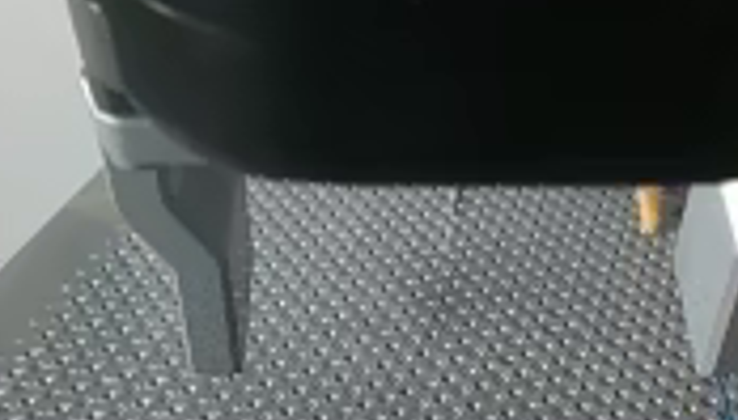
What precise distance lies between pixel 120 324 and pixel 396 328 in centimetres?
17.0

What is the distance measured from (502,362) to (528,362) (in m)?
0.016

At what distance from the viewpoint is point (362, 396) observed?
0.739 meters

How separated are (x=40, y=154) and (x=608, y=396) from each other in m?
1.308

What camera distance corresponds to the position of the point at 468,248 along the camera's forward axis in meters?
0.883

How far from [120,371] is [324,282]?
155 millimetres

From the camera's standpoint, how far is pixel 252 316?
2.629 feet

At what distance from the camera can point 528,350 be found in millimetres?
785

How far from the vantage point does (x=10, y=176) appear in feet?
6.311

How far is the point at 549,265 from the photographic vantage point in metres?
0.869

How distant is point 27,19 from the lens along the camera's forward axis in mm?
1769

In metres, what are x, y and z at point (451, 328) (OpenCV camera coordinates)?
(0.052, 0.074, 0.799)

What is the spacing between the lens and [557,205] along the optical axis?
3.075ft

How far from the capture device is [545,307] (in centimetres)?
82.6

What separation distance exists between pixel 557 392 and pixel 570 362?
0.031m

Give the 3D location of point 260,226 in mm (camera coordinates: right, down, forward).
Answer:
(-75, 12, 896)

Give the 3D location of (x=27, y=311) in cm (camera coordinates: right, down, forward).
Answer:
(-21.1, 6.3, 79.5)
